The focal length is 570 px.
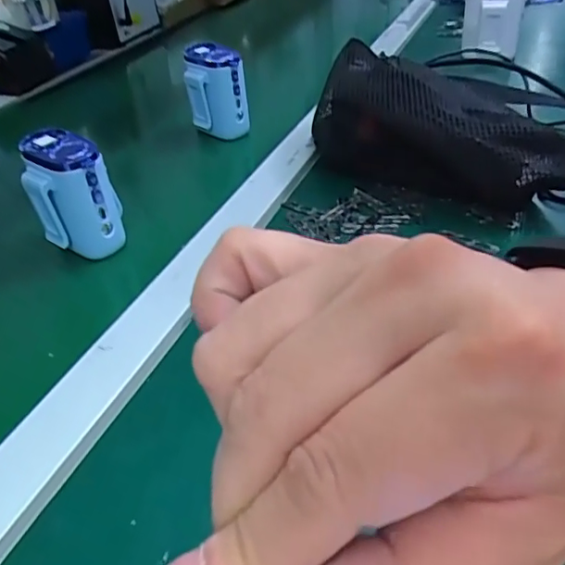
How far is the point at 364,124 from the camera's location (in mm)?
448

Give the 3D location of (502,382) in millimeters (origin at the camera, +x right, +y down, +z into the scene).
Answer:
(36, 17, 94)

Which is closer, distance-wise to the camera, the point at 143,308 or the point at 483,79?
the point at 143,308

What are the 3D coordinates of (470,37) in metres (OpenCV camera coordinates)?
(0.231, -0.302, 0.699)

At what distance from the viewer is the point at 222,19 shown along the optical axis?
1.12 m

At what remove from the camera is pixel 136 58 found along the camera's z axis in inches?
37.35

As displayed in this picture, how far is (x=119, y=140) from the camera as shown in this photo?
923 mm

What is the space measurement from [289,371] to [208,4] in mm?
1179

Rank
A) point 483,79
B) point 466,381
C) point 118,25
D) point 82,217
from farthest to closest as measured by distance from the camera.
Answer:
point 118,25
point 483,79
point 82,217
point 466,381

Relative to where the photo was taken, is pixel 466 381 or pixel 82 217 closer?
pixel 466 381

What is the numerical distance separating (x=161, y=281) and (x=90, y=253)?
7.1 centimetres

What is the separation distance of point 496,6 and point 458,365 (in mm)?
708

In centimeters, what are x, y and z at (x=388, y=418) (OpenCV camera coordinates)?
(1.9, 2.4, 10.0)

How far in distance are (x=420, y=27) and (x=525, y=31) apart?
16.4 cm

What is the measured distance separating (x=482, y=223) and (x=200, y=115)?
1.034ft

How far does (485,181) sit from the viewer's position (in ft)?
1.37

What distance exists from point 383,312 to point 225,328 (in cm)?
3.7

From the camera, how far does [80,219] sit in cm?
41.1

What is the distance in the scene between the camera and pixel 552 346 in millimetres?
95

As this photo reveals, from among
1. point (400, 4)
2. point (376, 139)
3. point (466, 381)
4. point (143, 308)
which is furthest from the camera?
point (400, 4)

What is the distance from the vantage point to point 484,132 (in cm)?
39.8

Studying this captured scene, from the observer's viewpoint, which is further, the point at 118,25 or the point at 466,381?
the point at 118,25

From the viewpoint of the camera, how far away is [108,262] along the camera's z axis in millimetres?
442
